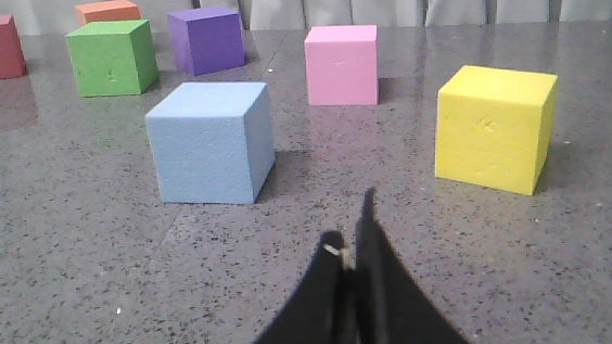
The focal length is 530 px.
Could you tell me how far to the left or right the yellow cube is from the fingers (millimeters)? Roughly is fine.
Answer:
Right by 87 millimetres
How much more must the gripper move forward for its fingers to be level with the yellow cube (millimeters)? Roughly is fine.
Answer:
About 200 millimetres
